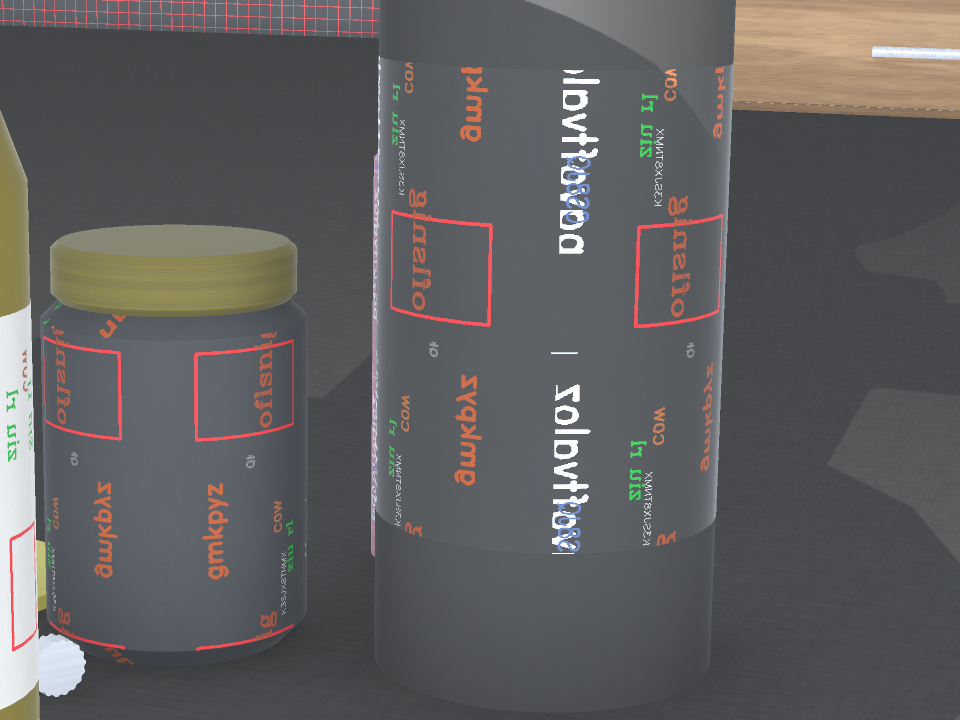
Operator: Could you tell me how far apart the bolt seen at (59, 665) and the jar seen at (174, 443) really are? No need to be exact.
Robot: 6 centimeters
Operator: What does the jar seen at (174, 443) measure across? No need to be exact.
Robot: 7 centimeters
Operator: Estimate the physical length of the jar seen at (174, 443) from the picture. No need to be exact.
Robot: 12 centimeters
Operator: Camera distance of the bolt seen at (59, 665)? No need to be exact.
Robot: 54 centimeters
Operator: Compute the depth of the jar seen at (174, 443) in camera coordinates. No need to be exact.
Robot: 54 centimeters
